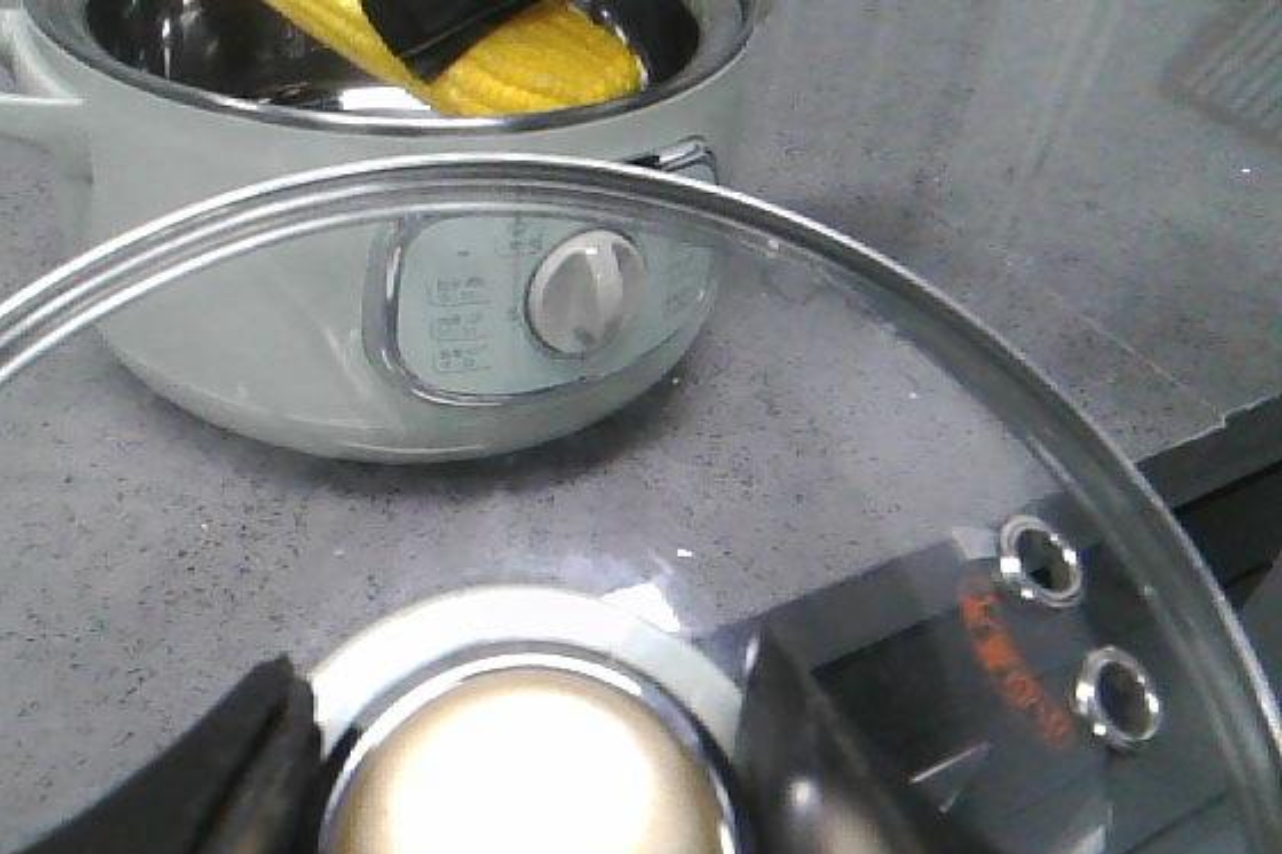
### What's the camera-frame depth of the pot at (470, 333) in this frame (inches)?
Roughly 13in from the viewpoint.

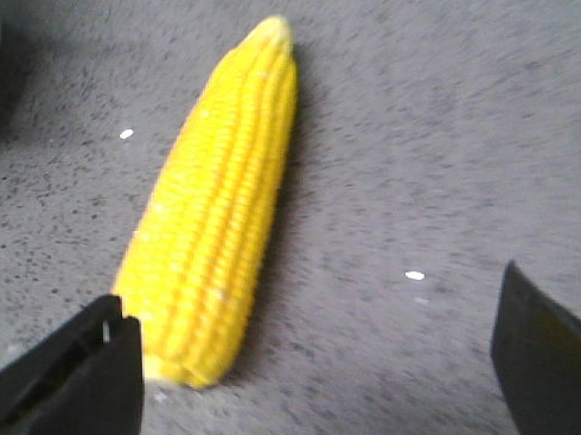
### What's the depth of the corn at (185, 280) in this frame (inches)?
Roughly 8in from the viewpoint.

